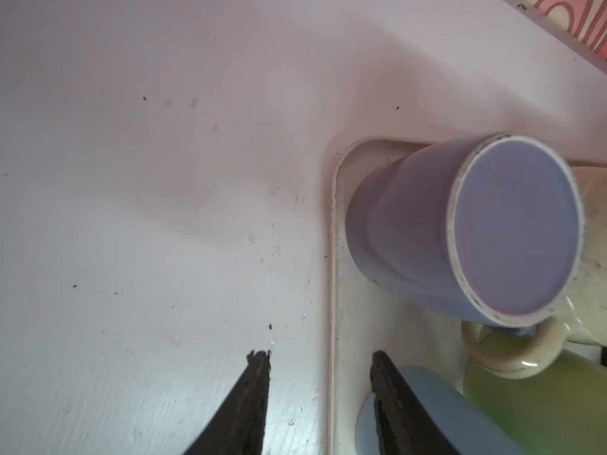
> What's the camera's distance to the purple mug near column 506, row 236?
The photo places the purple mug near column 506, row 236 at a depth of 10.5 centimeters.
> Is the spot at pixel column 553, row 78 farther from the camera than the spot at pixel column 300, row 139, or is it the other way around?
Out of the spot at pixel column 553, row 78 and the spot at pixel column 300, row 139, the one further from the camera is the spot at pixel column 553, row 78.
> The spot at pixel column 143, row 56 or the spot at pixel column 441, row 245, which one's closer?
Comparing the spot at pixel column 441, row 245 and the spot at pixel column 143, row 56, the smaller distance from the camera belongs to the spot at pixel column 441, row 245.
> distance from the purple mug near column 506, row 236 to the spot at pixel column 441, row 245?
The real-world distance between the purple mug near column 506, row 236 and the spot at pixel column 441, row 245 is approximately 3.6 centimeters.
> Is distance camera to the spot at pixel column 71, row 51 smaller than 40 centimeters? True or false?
True
